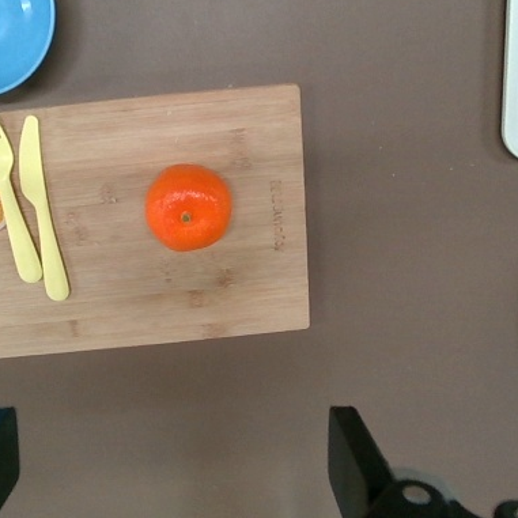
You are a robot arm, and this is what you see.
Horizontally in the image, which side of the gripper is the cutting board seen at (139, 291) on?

Left.

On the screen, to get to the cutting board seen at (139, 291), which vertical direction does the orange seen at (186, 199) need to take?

Down.

